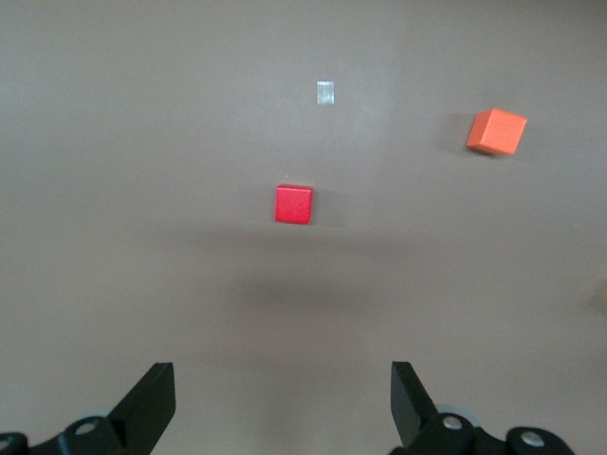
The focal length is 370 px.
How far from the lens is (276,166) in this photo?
1.773 feet

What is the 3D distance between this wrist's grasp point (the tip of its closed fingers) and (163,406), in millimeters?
51

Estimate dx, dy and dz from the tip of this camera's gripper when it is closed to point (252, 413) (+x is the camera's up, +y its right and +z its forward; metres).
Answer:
(-0.251, -0.082, 0.465)

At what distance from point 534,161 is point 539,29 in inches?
6.92

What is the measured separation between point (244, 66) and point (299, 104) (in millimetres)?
92

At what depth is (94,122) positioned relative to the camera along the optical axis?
530 millimetres

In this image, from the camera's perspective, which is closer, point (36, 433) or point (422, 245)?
point (422, 245)

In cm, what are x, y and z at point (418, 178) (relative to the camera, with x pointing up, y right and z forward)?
(7.8, 16.5, 53.8)

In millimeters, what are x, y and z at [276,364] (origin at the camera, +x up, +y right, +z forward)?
(-220, -50, 607)

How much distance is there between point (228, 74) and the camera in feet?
1.682

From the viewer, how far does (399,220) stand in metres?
0.552

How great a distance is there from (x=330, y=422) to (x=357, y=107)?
51.7 centimetres

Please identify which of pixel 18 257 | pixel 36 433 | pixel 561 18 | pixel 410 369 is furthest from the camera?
pixel 36 433

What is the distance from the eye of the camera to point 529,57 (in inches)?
19.67

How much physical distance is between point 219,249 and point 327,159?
0.214 meters

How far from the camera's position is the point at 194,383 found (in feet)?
2.028

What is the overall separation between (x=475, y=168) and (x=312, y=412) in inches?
18.74

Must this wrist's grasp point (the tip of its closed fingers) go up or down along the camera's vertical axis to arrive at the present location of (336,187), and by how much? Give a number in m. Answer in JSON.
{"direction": "up", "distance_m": 0.128}

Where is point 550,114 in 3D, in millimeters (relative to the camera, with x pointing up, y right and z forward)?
(166, 345, 515)

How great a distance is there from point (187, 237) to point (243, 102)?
218 mm

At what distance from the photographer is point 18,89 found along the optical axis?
52.2 cm

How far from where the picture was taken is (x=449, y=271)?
1.862ft

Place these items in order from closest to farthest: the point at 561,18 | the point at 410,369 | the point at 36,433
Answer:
the point at 410,369
the point at 561,18
the point at 36,433

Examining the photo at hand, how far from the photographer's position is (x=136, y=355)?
61.0 cm

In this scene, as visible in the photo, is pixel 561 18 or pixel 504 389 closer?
pixel 561 18

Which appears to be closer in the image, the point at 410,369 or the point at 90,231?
the point at 410,369

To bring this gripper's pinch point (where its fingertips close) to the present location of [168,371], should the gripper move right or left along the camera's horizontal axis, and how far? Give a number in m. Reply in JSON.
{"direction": "left", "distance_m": 0.044}
